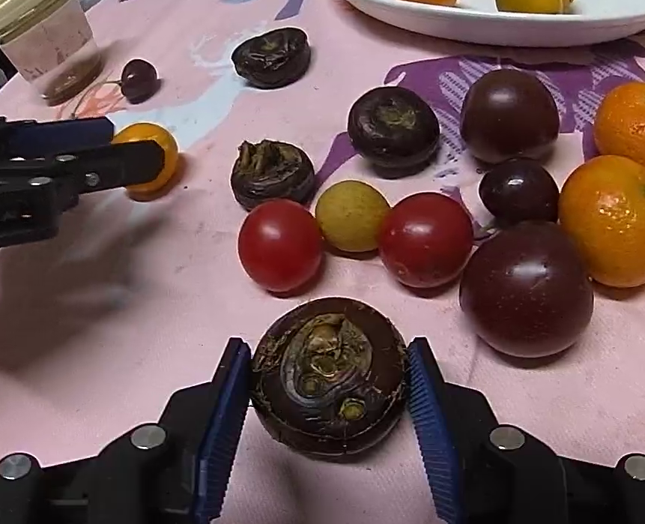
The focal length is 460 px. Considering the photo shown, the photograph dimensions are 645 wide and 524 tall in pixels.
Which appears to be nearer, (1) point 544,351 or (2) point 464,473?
(2) point 464,473

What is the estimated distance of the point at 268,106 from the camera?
245 millimetres

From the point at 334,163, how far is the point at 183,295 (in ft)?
0.287

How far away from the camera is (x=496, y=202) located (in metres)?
0.144

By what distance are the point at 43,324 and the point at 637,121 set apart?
0.266 metres

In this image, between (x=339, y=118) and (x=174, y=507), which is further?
(x=339, y=118)

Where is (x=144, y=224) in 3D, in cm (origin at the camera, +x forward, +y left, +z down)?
(20.9, 8.5, -1.7)

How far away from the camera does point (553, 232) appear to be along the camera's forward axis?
11.5 centimetres

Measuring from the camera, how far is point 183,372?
0.155m

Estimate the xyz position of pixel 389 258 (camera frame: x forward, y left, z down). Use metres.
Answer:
(0.146, -0.021, -0.001)

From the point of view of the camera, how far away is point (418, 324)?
0.477ft

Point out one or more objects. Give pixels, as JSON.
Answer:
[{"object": "dark water chestnut", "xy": [328, 374]}]

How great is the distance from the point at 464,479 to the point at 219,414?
1.90 inches

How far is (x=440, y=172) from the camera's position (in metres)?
0.186

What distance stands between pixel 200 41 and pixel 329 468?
0.322 meters

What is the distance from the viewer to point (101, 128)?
0.726ft

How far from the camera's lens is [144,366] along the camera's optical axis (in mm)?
160

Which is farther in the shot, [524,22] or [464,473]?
[524,22]
